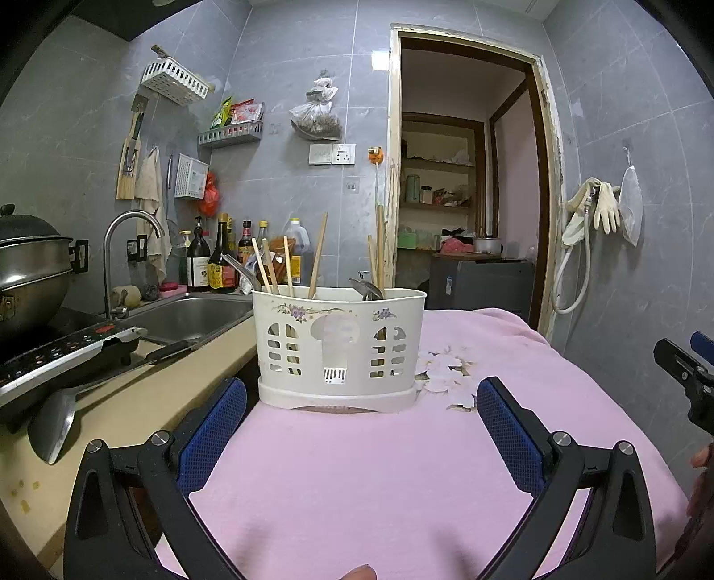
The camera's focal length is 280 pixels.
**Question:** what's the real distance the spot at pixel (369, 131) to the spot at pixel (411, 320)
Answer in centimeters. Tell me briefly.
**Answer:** approx 89.3 centimeters

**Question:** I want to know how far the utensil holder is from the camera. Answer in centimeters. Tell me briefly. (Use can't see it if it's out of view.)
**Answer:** Maybe 26.7 centimeters.

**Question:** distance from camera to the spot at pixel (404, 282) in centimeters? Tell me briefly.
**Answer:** It's 229.9 centimeters away.

